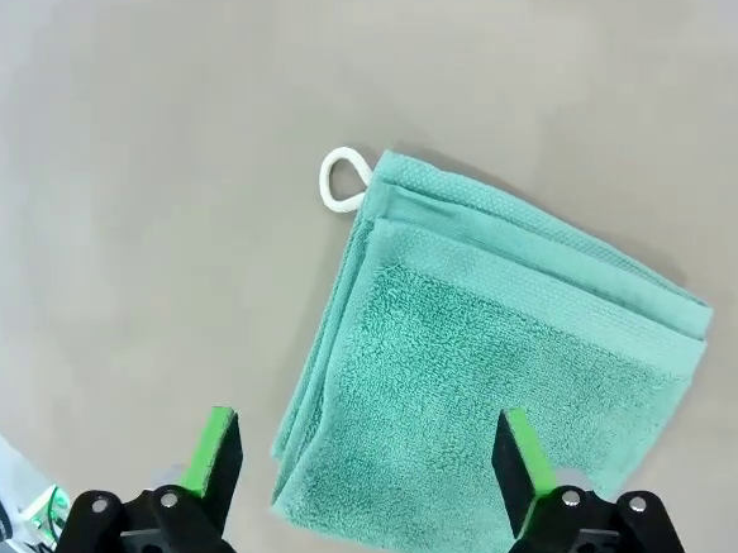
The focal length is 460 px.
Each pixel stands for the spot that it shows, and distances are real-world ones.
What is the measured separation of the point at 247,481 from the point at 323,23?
0.843 feet

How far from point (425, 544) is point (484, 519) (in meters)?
0.036

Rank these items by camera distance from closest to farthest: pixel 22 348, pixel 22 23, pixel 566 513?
pixel 566 513
pixel 22 23
pixel 22 348

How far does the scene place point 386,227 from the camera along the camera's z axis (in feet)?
0.613

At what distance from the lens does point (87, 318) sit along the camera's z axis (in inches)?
10.01

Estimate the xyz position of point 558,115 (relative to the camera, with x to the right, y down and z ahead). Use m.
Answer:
(0.081, -0.069, 0.177)

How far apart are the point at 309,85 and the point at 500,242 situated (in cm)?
11.0

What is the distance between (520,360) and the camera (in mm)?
193

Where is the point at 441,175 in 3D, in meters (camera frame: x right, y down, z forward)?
(0.029, -0.041, 0.182)

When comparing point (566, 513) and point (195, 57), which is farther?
point (195, 57)

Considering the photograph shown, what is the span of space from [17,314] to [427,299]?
0.301 metres

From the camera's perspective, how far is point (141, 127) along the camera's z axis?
0.217m

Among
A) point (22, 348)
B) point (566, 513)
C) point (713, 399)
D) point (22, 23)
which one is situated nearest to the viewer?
point (566, 513)

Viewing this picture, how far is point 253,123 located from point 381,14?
7.8cm

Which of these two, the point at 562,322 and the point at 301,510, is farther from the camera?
the point at 301,510

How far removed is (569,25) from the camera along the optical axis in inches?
6.54

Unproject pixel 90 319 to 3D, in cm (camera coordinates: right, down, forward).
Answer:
(-17.7, 2.7, 25.4)

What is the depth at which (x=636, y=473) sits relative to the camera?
20.6 cm

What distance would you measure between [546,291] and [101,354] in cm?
26.2

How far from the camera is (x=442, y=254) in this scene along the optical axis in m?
0.186

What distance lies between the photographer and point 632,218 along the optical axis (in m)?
0.180

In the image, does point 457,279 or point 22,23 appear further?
point 22,23

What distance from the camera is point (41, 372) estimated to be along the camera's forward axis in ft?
0.917
